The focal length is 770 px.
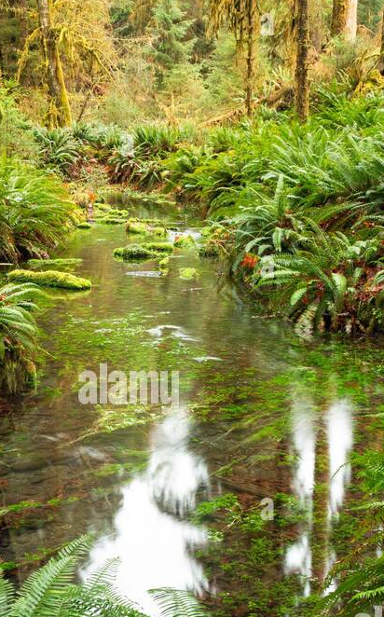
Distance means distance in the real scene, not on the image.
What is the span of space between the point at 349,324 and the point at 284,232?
81.1 inches

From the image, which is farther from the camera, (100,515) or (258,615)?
(100,515)

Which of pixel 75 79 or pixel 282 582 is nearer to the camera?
pixel 282 582

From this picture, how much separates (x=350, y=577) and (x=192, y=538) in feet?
4.62

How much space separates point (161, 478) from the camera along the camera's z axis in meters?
4.90

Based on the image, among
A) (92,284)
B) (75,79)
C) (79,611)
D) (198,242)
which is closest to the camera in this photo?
(79,611)

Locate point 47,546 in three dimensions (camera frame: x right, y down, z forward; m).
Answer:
(-0.78, 1.28, 3.99)

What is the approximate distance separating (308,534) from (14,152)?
1309 centimetres

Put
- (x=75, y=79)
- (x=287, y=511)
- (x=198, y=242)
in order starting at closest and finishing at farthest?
(x=287, y=511), (x=198, y=242), (x=75, y=79)

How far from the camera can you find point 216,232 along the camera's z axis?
1322 centimetres

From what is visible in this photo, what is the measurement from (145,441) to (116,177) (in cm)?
1747

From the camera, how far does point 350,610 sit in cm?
290

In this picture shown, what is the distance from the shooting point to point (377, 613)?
275 cm

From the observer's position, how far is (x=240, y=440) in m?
5.49

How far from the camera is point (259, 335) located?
8.31 metres

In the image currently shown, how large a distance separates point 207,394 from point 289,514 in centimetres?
228

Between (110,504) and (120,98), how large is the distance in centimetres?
2487

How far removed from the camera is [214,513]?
4397 mm

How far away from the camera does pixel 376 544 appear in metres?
3.81

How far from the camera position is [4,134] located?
14.8m

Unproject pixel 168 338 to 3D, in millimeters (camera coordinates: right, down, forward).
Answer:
(-251, 326, 8161)

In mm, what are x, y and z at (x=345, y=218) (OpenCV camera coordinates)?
(1858, -1059, 9964)

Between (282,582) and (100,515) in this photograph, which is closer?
(282,582)
